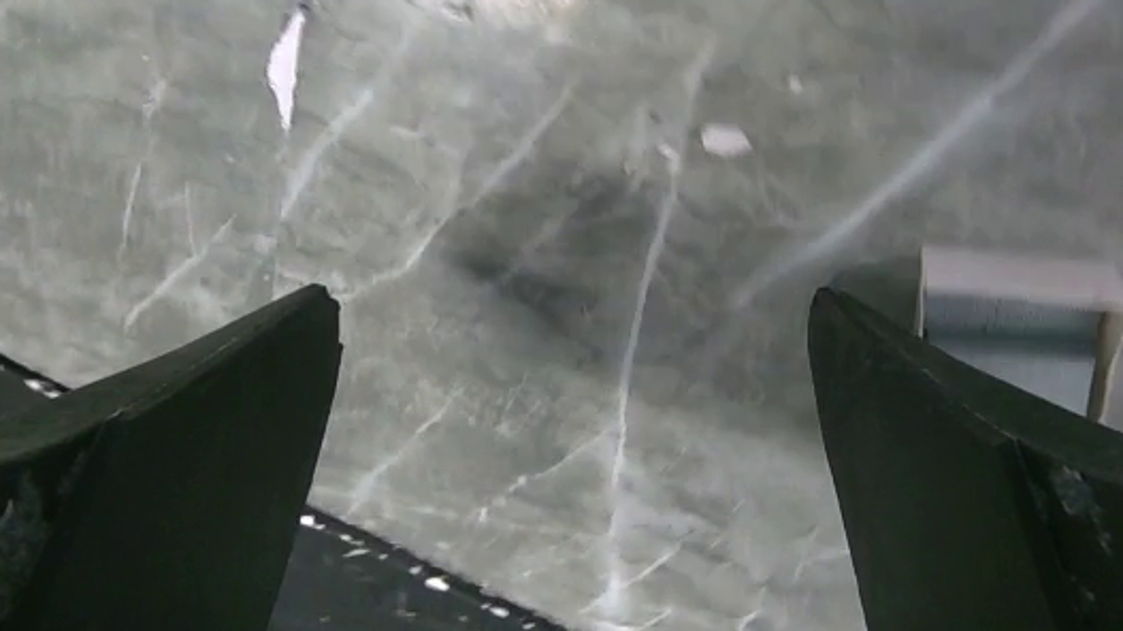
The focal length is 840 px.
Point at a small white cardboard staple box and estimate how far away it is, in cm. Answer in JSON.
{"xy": [1043, 325], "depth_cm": 13.8}
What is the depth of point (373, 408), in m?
0.196
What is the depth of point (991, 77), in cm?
12.9
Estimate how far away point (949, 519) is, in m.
0.089
